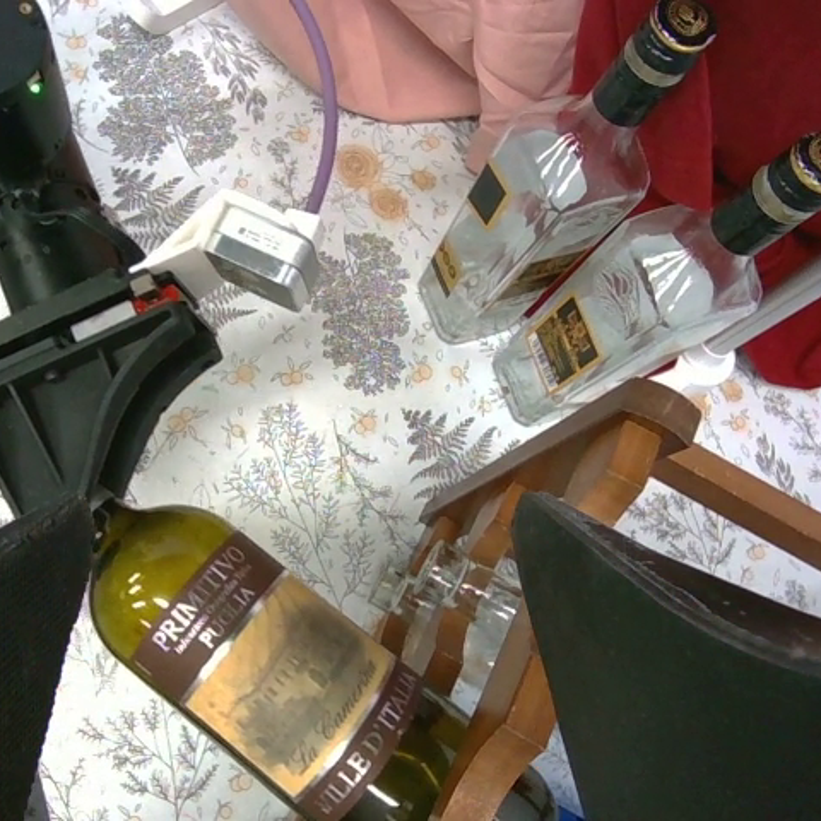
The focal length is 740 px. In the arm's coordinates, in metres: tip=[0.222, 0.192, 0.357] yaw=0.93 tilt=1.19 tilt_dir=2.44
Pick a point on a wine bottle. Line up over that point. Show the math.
Wine bottle: pixel (325, 717)
Where the gripper would land: (258, 580)
Gap right in the image ≈ 0.026 m
Gap up in the image ≈ -0.050 m
Image right, in the arm's axes = (cos(yaw), sin(yaw)) = (cos(0.93), sin(0.93)) = (0.598, 0.802)
Image up, in the arm's axes = (-sin(yaw), cos(yaw)) = (-0.802, 0.598)
Move = gap right * image right + gap up * image up = 0.026 * (0.598, 0.802) + (-0.050) * (-0.802, 0.598) = (0.056, -0.009) m
Target = tip + move = (0.222, 0.192) + (0.056, -0.009) = (0.278, 0.183) m
Distance to move = sqrt(0.056^2 + (-0.009)^2) = 0.057 m
Lined up already (within 0.02 m)? 0.057 >= 0.02, so no
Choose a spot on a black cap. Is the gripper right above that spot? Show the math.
Black cap: pixel (799, 183)
Where the gripper would land: (258, 580)
Gap right in the image ≈ 0.214 m
Gap up in the image ≈ 0.152 m
Image right, in the arm's axes = (cos(yaw), sin(yaw)) = (cos(0.93), sin(0.93)) = (0.598, 0.802)
Image up, in the arm's axes = (-sin(yaw), cos(yaw)) = (-0.802, 0.598)
Move = gap right * image right + gap up * image up = 0.214 * (0.598, 0.802) + 0.152 * (-0.802, 0.598) = (0.006, 0.263) m
Target = tip + move = (0.222, 0.192) + (0.006, 0.263) = (0.228, 0.455) m
Distance to move = sqrt(0.006^2 + 0.263^2) = 0.263 m
Lined up (within 0.02 m)? 0.263 >= 0.02, so no
